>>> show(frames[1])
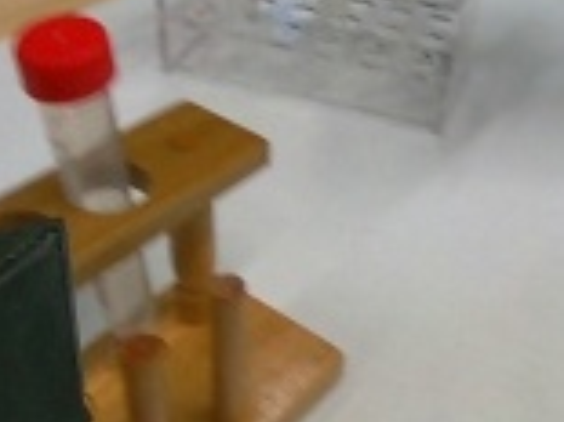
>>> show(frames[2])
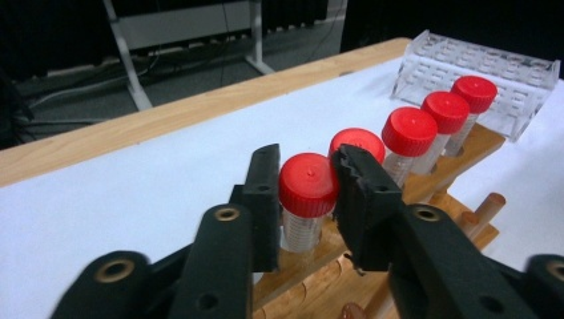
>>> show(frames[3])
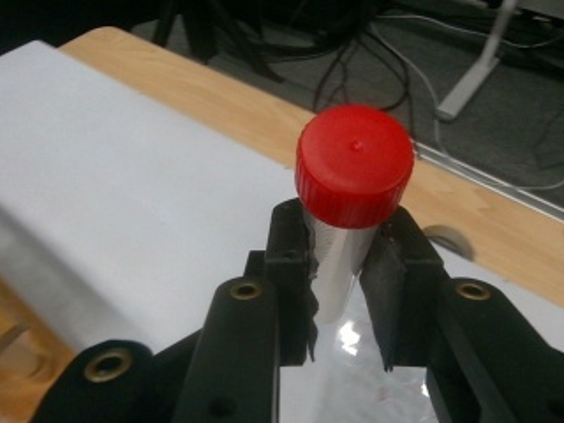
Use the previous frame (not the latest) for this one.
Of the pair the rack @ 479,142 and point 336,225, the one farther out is the rack @ 479,142.
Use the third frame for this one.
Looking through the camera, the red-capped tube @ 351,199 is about 0.053 m away.
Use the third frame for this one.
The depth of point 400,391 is 0.229 m.
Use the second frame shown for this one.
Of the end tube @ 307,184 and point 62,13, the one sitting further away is point 62,13.
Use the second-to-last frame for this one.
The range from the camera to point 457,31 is 1.094 m.
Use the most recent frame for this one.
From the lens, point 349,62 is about 1.522 m away.
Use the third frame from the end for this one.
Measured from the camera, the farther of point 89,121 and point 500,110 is point 500,110.
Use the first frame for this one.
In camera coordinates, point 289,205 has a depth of 0.350 m.
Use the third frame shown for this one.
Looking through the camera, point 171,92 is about 0.461 m away.
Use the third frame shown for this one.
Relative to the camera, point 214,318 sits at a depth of 0.064 m.
